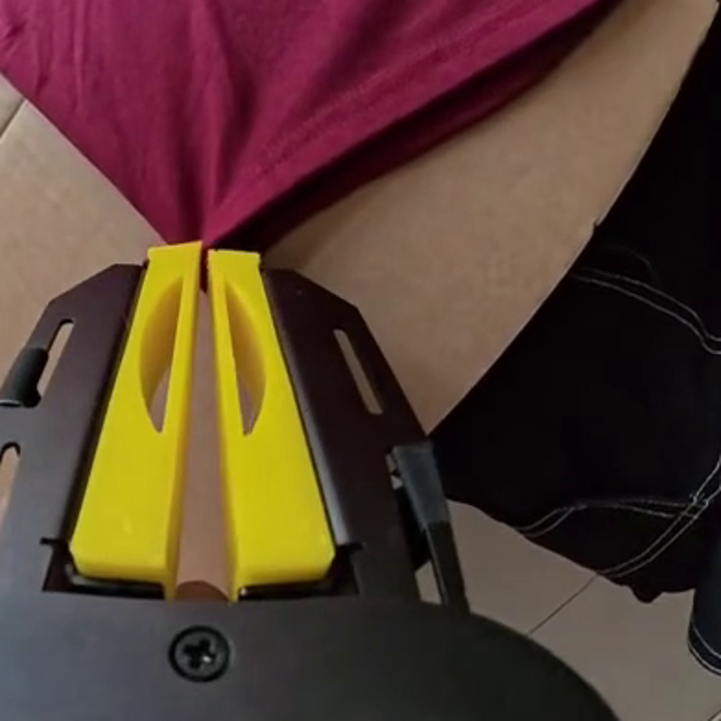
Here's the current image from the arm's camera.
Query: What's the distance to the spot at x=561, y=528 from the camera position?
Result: ~25.8 centimetres.
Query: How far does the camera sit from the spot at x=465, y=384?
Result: ~19.2 centimetres.
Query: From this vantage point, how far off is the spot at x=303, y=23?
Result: ~18.1 centimetres.
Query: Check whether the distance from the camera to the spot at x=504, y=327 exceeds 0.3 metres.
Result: Nope.
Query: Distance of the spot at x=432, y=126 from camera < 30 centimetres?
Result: Yep.
